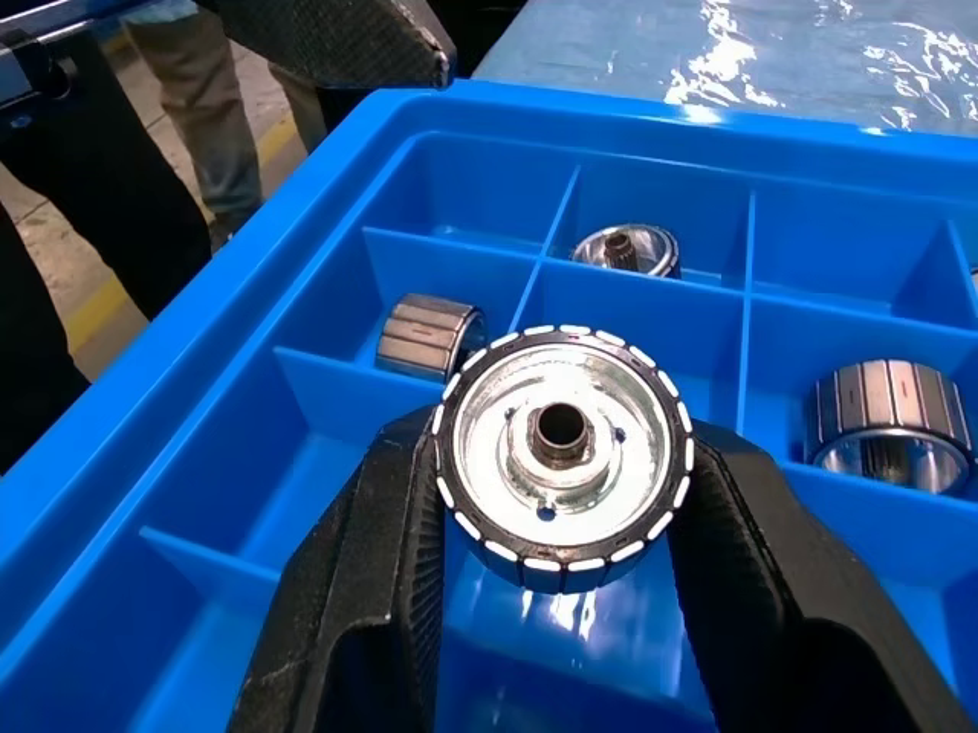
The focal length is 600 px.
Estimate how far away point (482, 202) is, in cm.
20.4
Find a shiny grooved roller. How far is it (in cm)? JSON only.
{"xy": [561, 428], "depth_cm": 8.5}
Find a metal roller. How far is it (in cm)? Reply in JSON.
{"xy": [433, 332], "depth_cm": 15.0}
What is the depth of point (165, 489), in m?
0.116
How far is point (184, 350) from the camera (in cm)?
12.2
